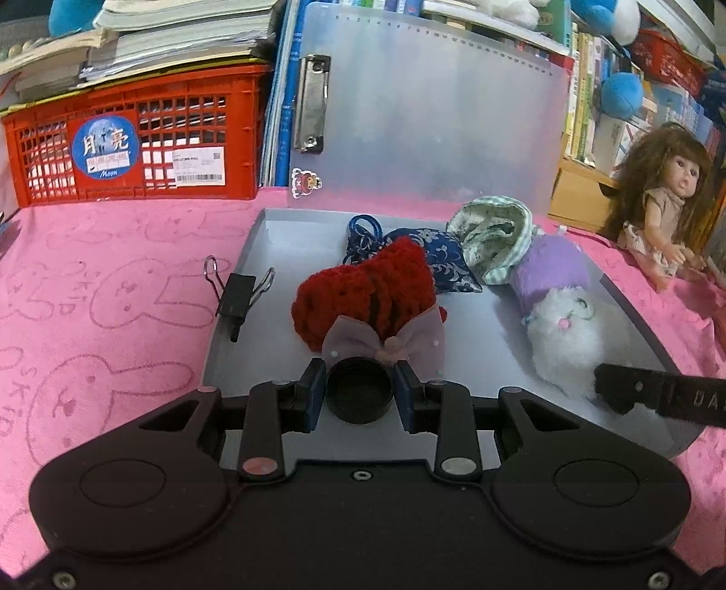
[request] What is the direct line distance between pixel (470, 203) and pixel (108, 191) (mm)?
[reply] It comes to 397mm.
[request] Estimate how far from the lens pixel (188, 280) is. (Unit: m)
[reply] I'd estimate 0.223m.
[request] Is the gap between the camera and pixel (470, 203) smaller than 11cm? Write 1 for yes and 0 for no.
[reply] 0
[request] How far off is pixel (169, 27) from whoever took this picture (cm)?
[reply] 21.4cm or so.
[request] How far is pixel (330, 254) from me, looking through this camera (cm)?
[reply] Roughly 25.7cm.
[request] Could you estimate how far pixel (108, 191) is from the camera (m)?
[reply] About 0.311m.
